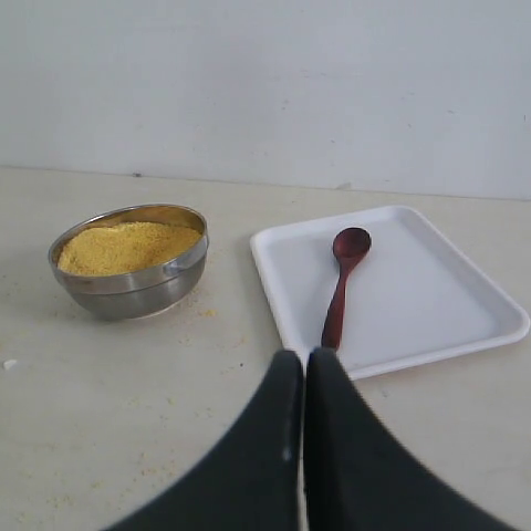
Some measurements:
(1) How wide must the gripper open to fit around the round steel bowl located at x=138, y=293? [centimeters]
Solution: 12.7
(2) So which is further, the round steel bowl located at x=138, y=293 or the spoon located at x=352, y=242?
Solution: spoon
